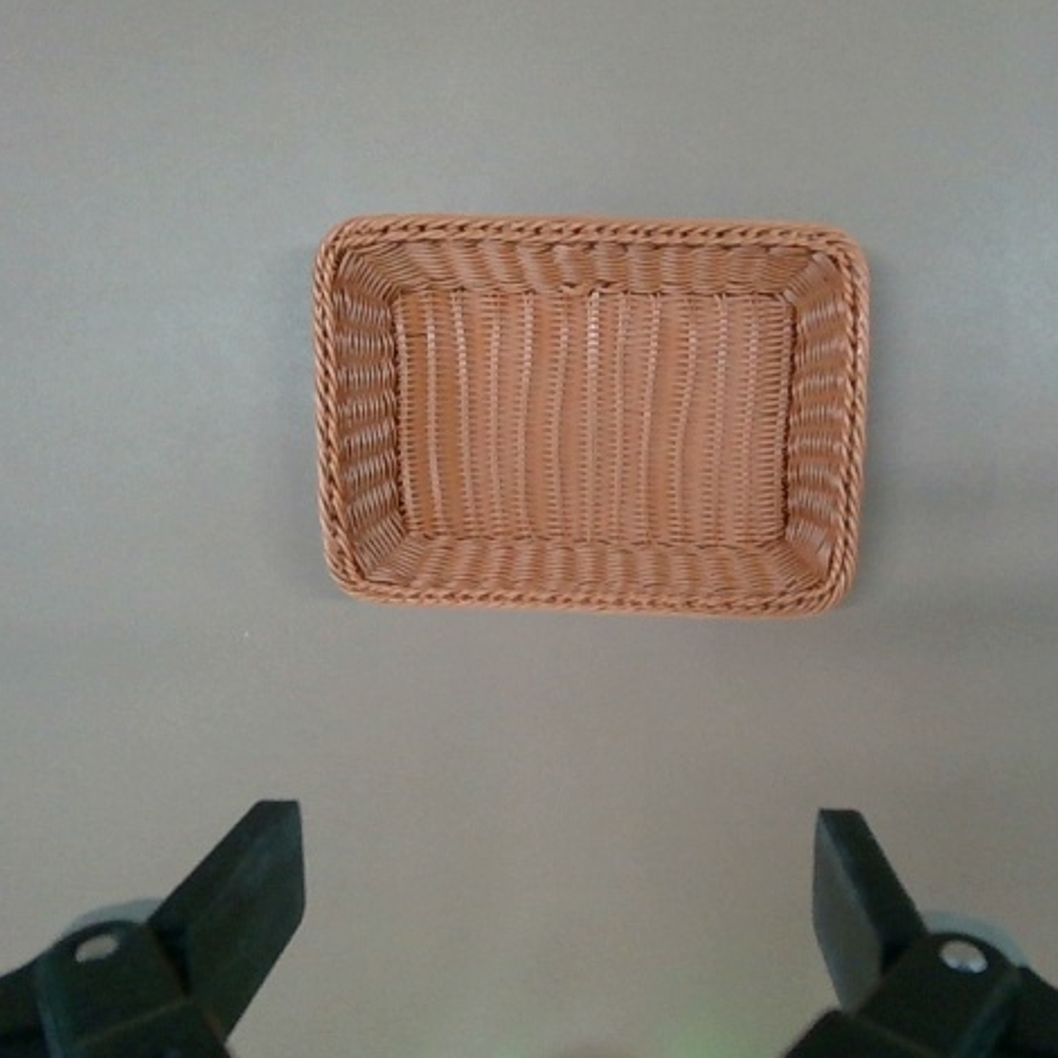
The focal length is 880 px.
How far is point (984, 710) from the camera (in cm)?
63.1
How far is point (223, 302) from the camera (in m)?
0.603
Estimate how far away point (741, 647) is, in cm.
63.0
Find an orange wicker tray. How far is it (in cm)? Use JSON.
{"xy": [590, 415], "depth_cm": 60.3}
